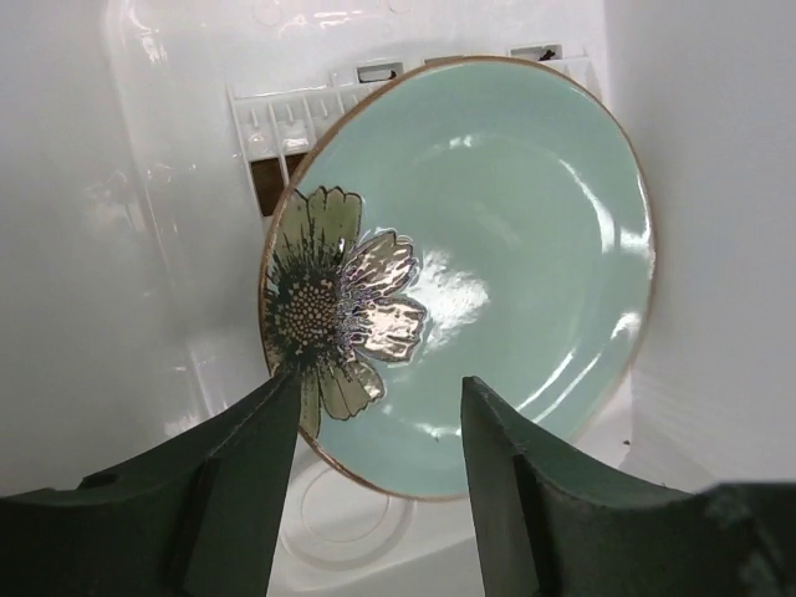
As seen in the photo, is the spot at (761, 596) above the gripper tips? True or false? False.
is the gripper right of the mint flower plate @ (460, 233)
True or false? False.
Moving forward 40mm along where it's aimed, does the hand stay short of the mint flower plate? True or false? True.
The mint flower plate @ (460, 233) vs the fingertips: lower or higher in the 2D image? Higher.
